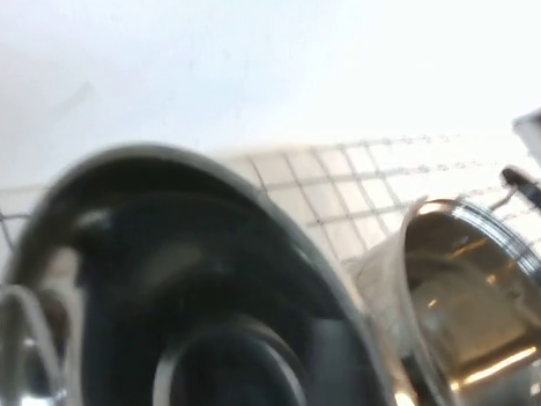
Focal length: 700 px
Input: Estimate depth: the point at (x=376, y=150). Roughly is fine. Spell it out.
Output: eighty-one centimetres
Input: From where this photo was taken, how far away is the point at (x=475, y=124)? Roughly is fine. Spell it out.
Output: ninety-four centimetres
Input: Check whether the point at (x=227, y=22) lies at a greater depth than the point at (x=524, y=389). Return a boolean.
Output: false
Input: Estimate the distance that separates the point at (x=475, y=124) and the point at (x=472, y=56). Roughly is fine. Spell it out.
Output: thirty centimetres
Input: What's the range from the camera to the point at (x=539, y=141)? Roughly is fine. Spell it out.
Output: one hundred eleven centimetres
Input: i need the depth for the point at (x=313, y=20)
Roughly is fine. Spell it out.
Output: forty-three centimetres
Input: Find the distance between the point at (x=472, y=56) and the camera. Roughly is fine. Spell it out.
Output: sixty-six centimetres
